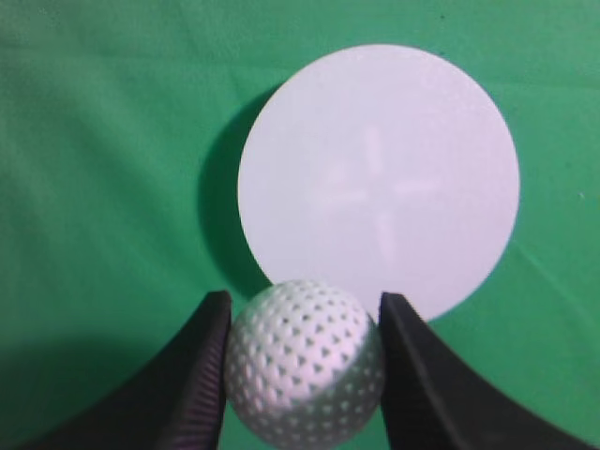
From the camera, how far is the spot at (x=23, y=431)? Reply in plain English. Its depth is about 0.228 meters.
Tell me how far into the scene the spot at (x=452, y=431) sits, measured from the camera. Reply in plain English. I'd estimate 0.065 meters.
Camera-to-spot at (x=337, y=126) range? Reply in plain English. Around 0.196 meters.
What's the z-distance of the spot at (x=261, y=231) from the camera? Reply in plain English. About 0.200 meters.
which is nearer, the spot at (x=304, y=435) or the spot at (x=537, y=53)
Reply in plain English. The spot at (x=304, y=435) is the nearer one.
